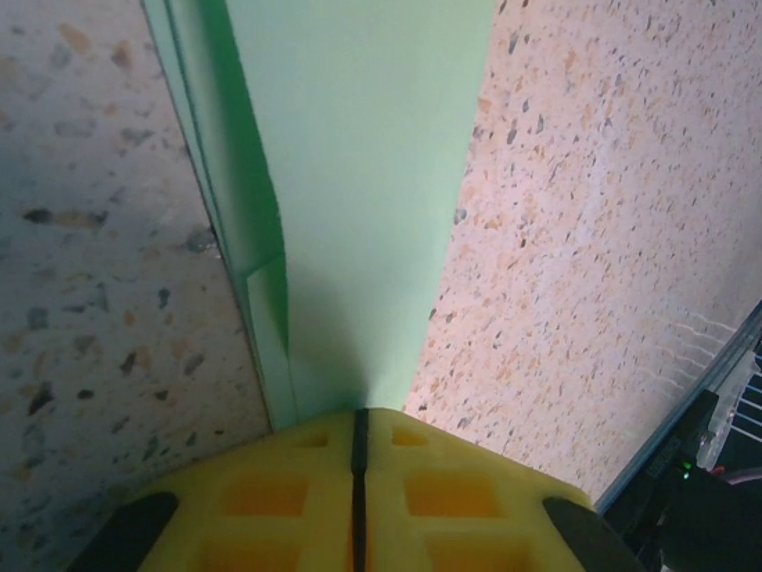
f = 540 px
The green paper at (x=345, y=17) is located 6.7 cm from the end effector's fingertips.
